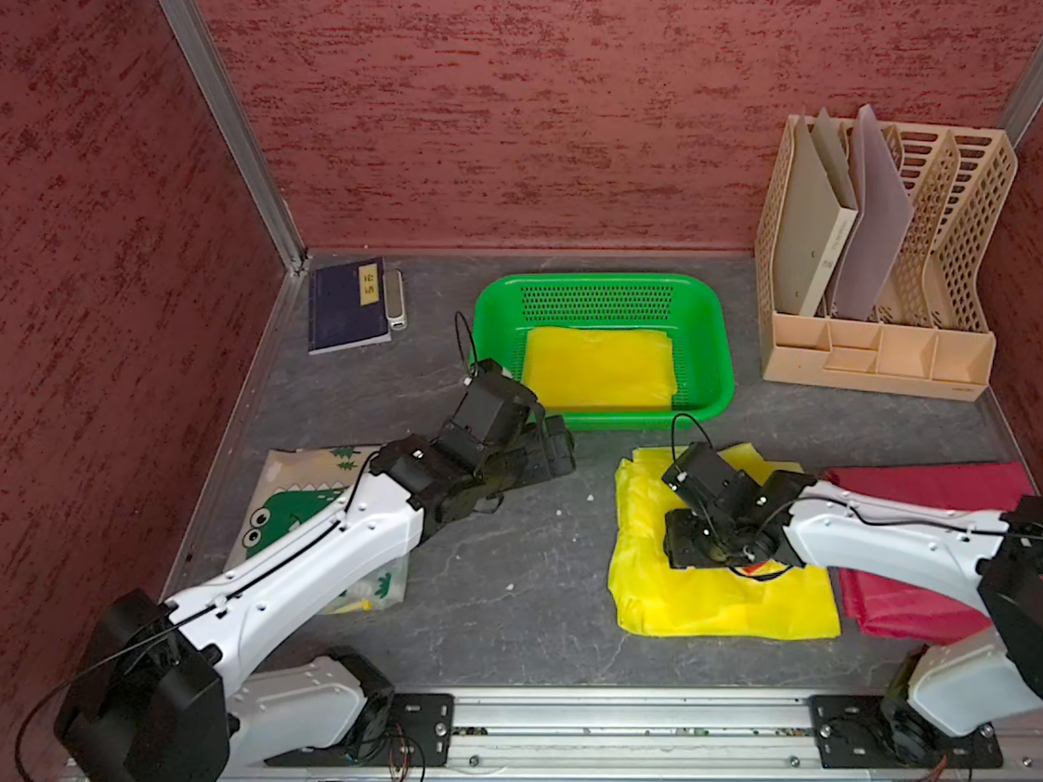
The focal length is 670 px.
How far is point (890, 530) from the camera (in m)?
0.533
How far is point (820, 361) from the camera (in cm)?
101.6
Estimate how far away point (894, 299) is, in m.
1.169
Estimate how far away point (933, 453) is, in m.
0.990
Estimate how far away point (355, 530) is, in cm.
51.3
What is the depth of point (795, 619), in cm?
82.9
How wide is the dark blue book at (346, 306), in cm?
13.1
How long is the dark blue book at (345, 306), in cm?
18.9
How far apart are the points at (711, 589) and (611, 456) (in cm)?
22.3
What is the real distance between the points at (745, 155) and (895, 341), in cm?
37.6
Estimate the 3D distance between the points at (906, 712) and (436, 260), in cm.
95.1
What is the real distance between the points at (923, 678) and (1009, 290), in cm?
67.9
